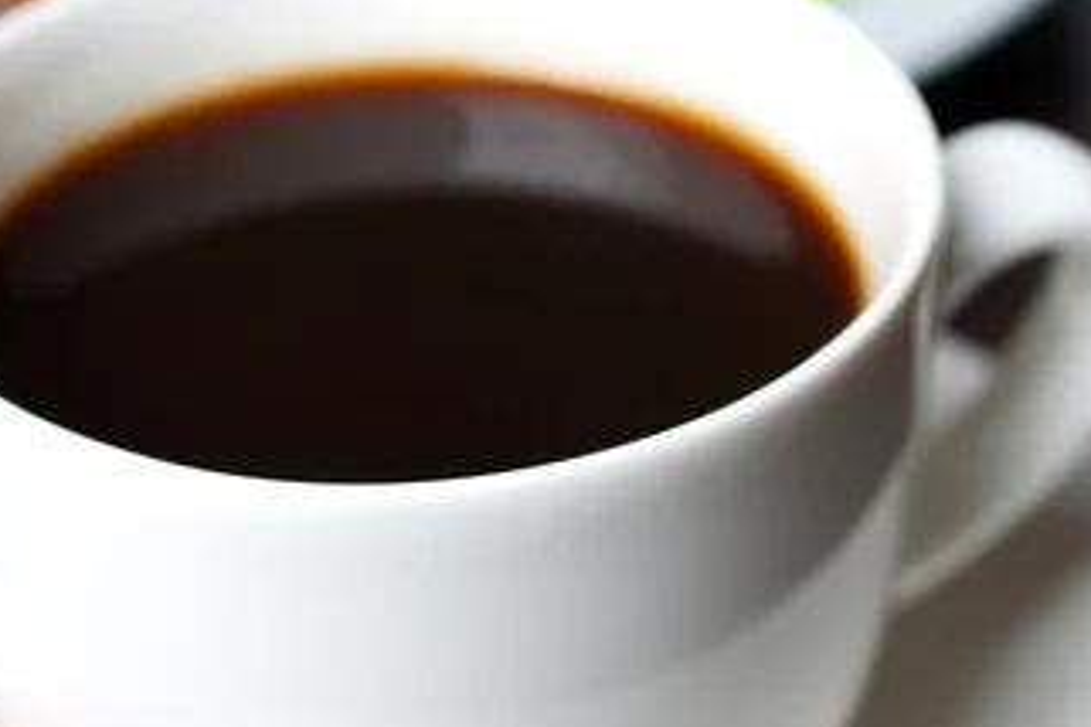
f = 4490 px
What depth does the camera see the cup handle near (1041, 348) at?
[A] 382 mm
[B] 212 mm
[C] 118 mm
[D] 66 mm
[A]
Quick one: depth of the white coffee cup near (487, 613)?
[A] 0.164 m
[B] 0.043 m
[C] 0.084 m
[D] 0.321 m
[D]
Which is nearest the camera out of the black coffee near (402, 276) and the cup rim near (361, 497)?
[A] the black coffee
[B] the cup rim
[B]
